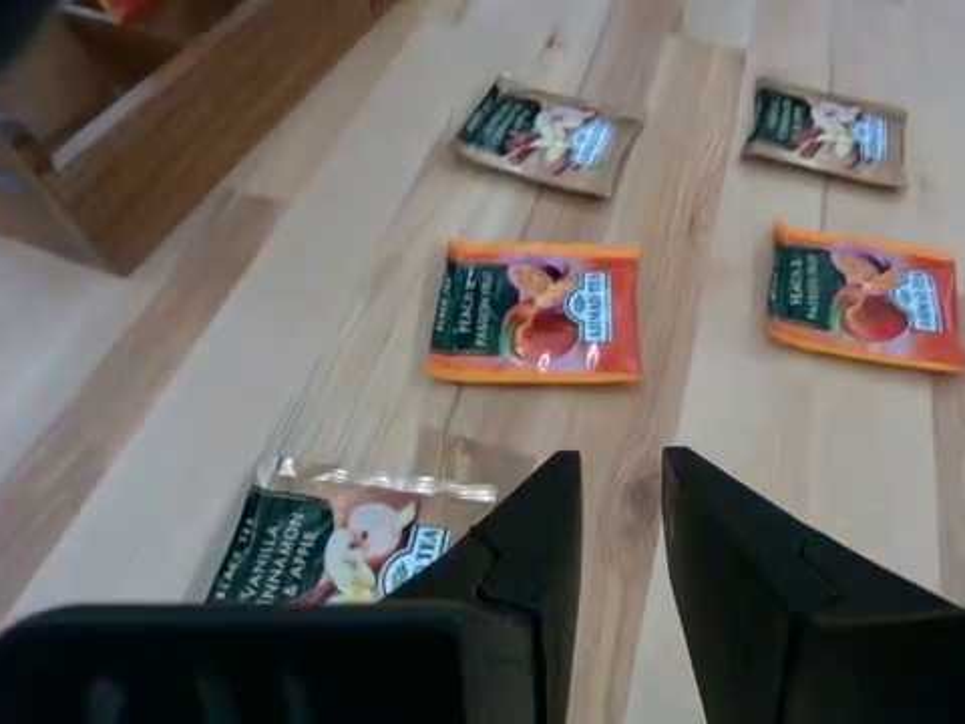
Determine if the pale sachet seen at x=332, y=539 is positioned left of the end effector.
Yes
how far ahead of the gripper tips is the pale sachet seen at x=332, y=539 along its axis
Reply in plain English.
The axial distance from the jaws to the pale sachet seen at x=332, y=539 is 6.7 centimetres.
